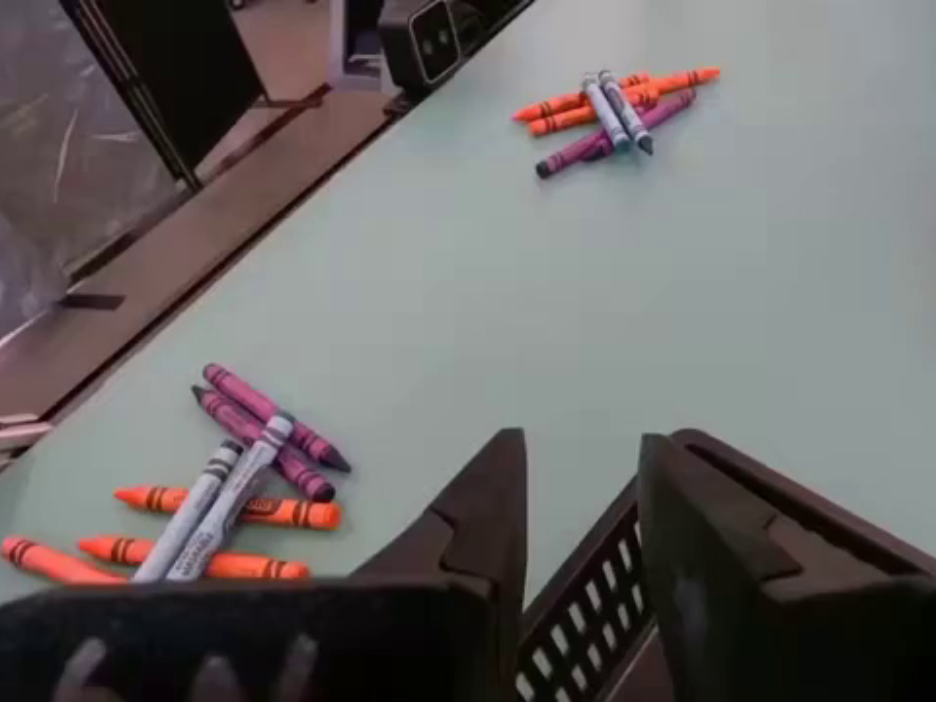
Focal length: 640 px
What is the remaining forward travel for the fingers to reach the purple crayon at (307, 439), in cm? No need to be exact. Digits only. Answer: 12
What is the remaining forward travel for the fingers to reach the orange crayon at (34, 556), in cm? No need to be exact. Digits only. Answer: 9
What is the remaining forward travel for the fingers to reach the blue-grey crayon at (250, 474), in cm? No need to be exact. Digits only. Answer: 11
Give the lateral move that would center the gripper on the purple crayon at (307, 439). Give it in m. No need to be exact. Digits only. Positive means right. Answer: -0.09
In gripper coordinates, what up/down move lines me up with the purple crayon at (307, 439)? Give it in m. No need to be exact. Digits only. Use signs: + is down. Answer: 0.06
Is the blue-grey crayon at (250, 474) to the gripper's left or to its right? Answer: left
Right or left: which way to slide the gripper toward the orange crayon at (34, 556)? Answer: left
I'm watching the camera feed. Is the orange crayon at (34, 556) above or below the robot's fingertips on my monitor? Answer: below
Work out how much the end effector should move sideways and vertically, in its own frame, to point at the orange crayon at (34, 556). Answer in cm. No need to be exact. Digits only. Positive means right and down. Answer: (-19, 9)
